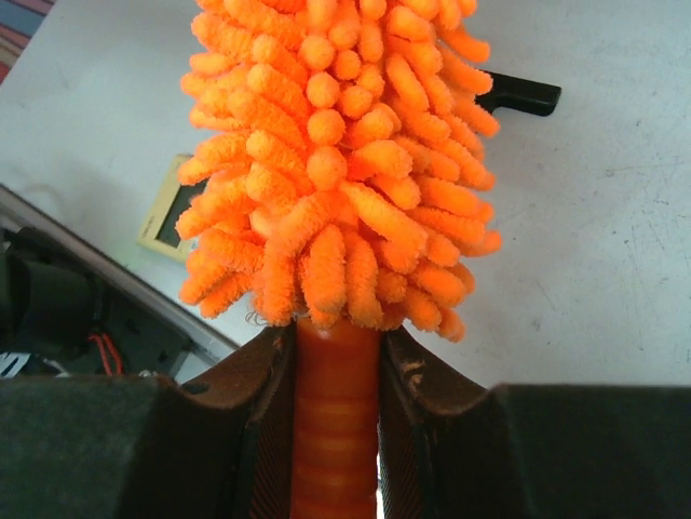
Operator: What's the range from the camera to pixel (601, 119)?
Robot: Approx. 0.261 m
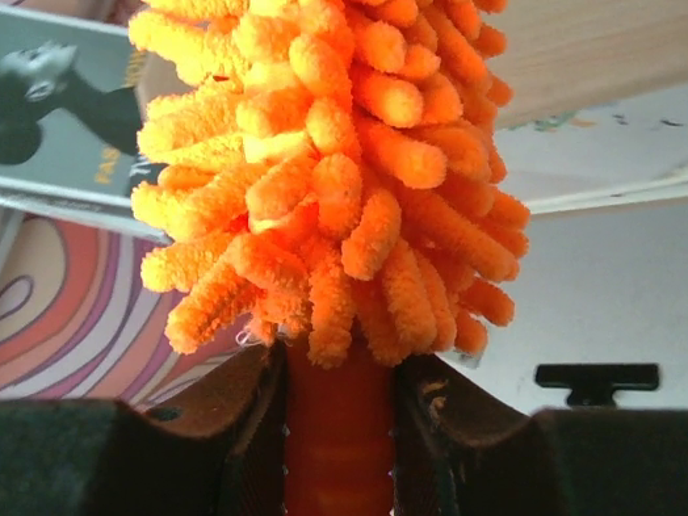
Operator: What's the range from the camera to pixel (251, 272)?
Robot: Approx. 0.092 m
